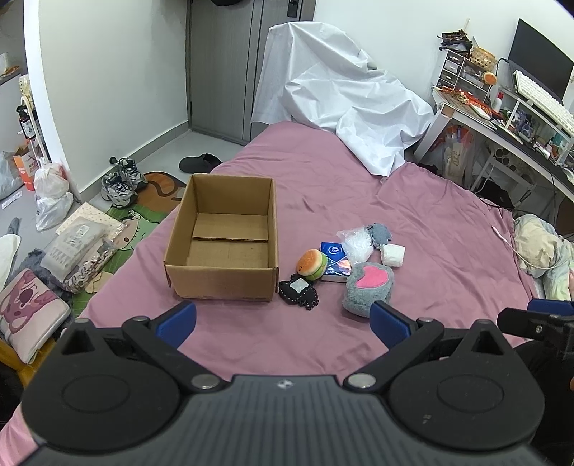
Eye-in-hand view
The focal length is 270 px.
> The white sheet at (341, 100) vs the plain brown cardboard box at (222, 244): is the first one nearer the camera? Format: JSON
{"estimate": false}
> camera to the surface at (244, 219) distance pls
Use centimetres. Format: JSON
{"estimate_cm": 51.3}
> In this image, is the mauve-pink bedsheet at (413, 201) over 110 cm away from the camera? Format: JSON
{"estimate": false}
